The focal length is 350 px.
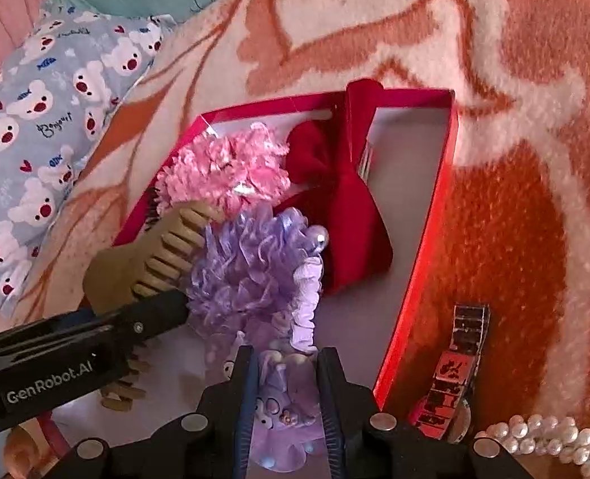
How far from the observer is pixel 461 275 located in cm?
15.1

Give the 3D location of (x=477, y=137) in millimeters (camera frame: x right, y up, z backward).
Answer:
(114, 66, -191)

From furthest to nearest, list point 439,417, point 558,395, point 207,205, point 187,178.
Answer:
point 187,178 → point 207,205 → point 439,417 → point 558,395

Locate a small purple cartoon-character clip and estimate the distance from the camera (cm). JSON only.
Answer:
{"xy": [283, 421], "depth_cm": 11.1}

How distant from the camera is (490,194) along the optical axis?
16.6cm

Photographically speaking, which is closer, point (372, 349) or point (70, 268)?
point (372, 349)

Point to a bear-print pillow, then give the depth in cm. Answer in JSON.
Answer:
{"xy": [52, 106], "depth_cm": 39.1}

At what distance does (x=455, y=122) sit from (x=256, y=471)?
194 millimetres

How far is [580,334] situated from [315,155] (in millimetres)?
165

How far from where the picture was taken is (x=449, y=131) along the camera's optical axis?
0.494ft

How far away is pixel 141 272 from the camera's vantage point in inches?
6.61

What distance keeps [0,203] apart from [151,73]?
31.1 cm

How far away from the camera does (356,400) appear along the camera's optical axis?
0.083 m

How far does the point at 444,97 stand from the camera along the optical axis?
0.174m

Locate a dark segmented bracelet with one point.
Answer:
(458, 365)

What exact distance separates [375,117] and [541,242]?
123 mm

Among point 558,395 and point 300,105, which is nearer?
point 558,395

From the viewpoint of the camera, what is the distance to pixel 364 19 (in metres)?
0.283

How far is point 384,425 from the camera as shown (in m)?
0.071

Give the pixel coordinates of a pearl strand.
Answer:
(554, 438)

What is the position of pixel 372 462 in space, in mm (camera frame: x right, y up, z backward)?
(18, -49, -64)
